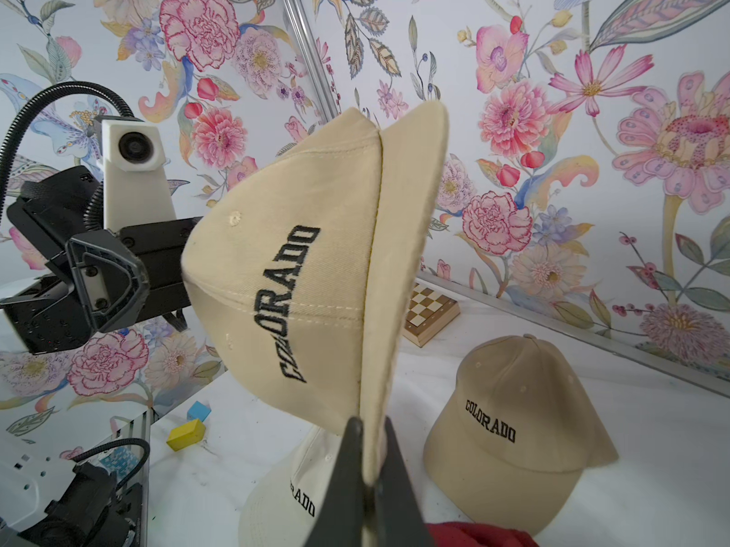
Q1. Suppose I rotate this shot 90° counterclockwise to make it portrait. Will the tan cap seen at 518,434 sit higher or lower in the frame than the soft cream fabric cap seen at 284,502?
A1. higher

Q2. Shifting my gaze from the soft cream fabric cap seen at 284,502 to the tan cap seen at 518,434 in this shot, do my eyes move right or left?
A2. right

